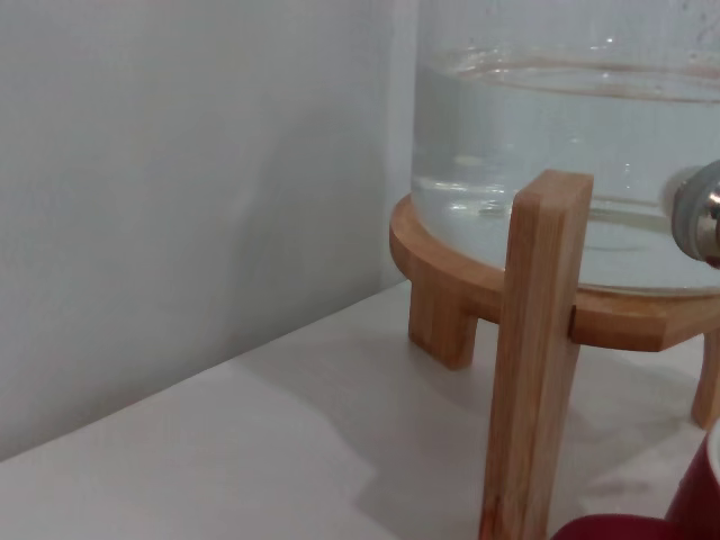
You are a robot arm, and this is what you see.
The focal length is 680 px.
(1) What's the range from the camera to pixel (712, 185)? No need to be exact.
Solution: 19cm.
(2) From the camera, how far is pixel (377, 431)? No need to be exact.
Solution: 31cm.
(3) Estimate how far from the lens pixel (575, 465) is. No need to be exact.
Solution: 29cm.
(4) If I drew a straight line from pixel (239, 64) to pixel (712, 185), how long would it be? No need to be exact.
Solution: 22cm.
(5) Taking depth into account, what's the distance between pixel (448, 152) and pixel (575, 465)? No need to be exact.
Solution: 15cm.
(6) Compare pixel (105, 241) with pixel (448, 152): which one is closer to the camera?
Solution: Pixel (448, 152).
